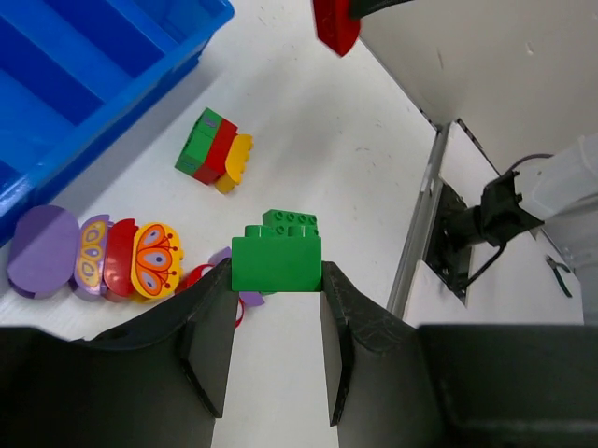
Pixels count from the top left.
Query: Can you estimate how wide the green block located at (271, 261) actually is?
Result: 0.8 inches
